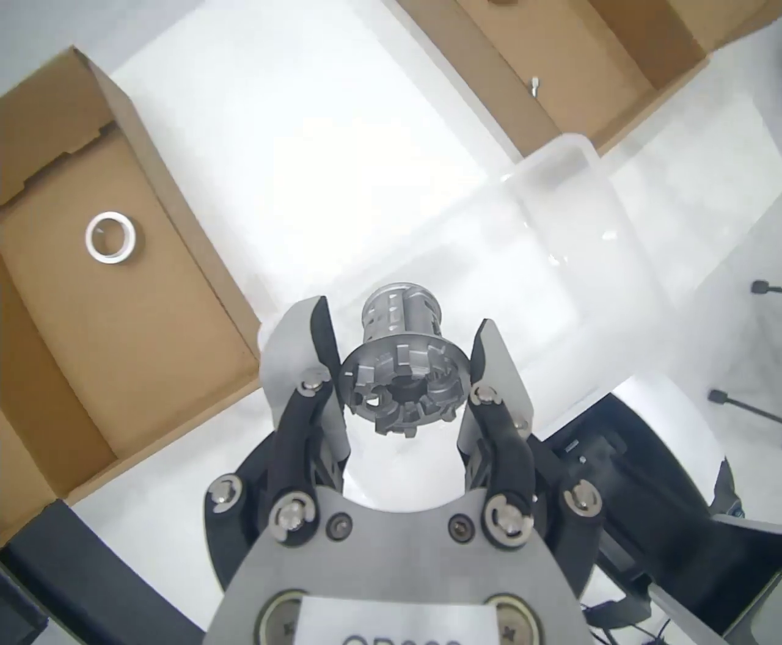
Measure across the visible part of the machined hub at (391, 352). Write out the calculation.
Real span: about 6.3 cm
Opposite edges: (365, 303), (428, 423)
Span in pixels = sqrt((428 - 365)^2 + (423 - 303)^2) = 136 px
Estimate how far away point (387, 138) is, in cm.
28.7
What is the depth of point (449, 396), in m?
0.12
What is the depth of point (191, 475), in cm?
29.6
